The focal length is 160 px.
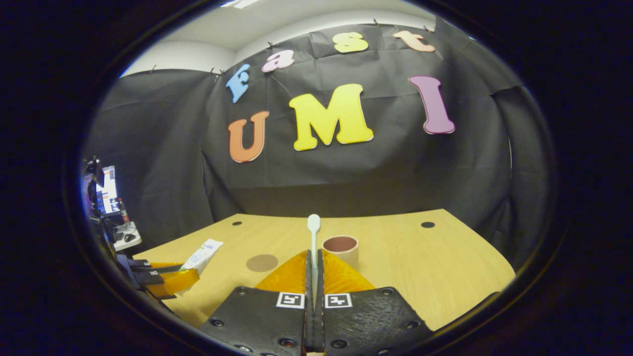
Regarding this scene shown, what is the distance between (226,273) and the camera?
0.317 metres

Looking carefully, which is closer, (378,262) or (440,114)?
(378,262)

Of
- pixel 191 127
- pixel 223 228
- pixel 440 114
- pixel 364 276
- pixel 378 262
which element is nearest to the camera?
pixel 364 276

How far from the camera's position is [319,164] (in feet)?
2.211

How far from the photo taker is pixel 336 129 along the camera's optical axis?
2.091 feet

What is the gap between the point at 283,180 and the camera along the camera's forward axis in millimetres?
734

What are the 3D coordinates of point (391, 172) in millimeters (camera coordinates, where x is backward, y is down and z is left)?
(-581, -45, -291)

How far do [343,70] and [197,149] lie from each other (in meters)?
1.018

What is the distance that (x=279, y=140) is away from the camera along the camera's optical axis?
0.730 meters

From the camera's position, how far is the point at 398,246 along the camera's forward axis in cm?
38.2

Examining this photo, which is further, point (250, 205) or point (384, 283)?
point (250, 205)

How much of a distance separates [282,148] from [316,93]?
1.148 ft

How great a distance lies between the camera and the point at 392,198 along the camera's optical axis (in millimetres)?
609

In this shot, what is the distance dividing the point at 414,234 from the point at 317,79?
863mm

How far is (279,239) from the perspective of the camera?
0.532 m

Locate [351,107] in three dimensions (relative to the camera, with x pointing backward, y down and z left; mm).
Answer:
(-596, -364, -143)

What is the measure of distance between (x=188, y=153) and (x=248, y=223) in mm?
649

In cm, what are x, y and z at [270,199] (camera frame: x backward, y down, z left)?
(-77.9, 9.9, 24.2)

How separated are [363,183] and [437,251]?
0.413 metres

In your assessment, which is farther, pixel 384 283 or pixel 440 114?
pixel 440 114

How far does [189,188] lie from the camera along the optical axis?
73.6 centimetres

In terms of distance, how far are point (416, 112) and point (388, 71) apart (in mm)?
278

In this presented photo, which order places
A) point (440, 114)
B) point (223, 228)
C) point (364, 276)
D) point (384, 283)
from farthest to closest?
point (223, 228) > point (440, 114) > point (364, 276) > point (384, 283)
